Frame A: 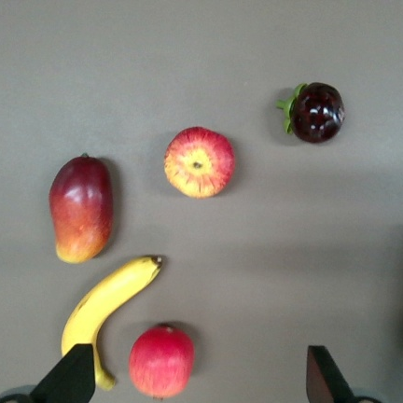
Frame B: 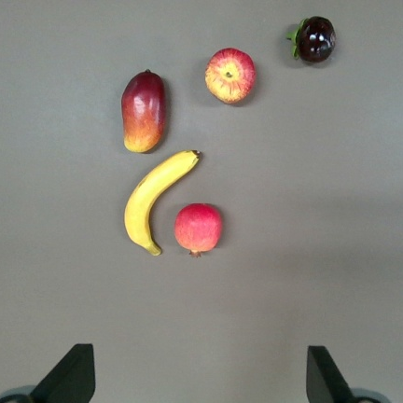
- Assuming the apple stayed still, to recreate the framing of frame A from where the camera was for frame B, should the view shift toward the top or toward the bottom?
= toward the top
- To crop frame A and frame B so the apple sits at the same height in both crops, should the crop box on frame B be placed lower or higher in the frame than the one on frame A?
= higher
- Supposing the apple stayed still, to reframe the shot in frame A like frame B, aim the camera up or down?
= down
